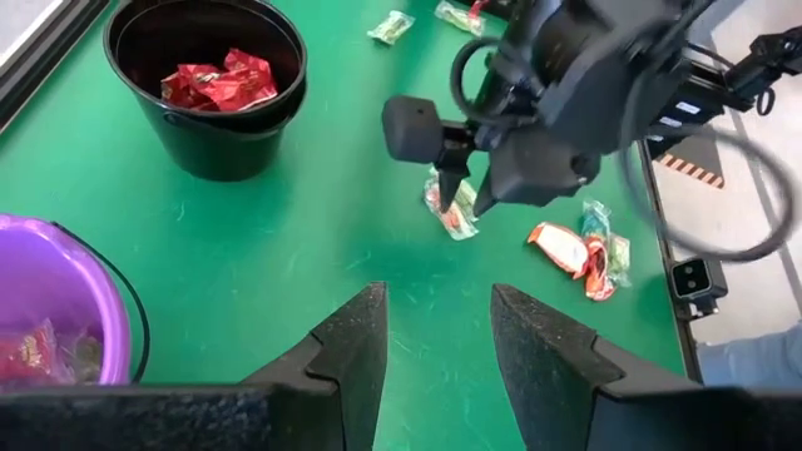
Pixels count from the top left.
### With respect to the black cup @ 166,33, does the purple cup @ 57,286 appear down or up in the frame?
down

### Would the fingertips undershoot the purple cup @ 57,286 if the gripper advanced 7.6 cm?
yes

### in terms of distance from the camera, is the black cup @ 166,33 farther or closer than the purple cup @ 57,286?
farther

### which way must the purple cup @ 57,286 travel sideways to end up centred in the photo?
right

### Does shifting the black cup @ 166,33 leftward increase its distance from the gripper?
yes

